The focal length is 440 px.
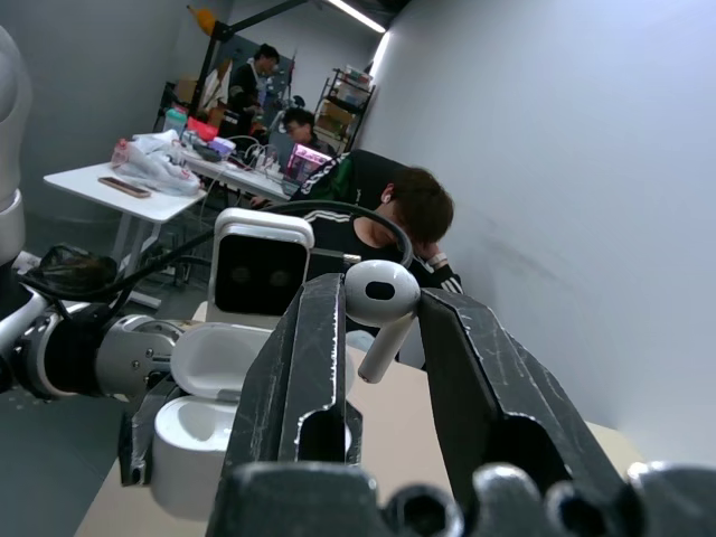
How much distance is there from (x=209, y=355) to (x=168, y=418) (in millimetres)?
30

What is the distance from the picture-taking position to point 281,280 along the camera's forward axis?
194mm

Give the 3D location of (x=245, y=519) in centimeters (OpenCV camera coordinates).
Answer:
(-1.1, 2.6, 4.5)

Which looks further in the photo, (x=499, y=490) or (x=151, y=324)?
(x=151, y=324)

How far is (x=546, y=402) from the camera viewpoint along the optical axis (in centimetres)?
6.2

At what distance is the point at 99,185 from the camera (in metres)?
1.45

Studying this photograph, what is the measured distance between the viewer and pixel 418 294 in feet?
0.35

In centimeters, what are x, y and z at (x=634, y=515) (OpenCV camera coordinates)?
(3.0, 2.7, 4.7)

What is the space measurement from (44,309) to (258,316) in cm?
18.6

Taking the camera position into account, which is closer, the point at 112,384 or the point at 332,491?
the point at 332,491

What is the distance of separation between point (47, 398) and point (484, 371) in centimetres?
31.6

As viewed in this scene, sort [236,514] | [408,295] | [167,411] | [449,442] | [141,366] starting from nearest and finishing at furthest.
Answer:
[236,514]
[449,442]
[408,295]
[167,411]
[141,366]

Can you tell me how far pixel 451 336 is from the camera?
77 millimetres

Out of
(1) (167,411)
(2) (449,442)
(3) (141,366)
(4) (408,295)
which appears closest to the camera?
(2) (449,442)

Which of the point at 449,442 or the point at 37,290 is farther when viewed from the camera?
the point at 37,290

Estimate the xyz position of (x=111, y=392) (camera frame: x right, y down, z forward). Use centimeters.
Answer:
(-15.5, 8.1, 28.3)

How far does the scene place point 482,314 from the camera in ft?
0.25

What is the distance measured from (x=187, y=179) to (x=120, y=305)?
1.53 meters

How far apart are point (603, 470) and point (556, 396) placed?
0.035 feet

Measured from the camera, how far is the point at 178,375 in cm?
16.6

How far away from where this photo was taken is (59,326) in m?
0.28

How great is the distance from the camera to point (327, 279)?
9.7 cm
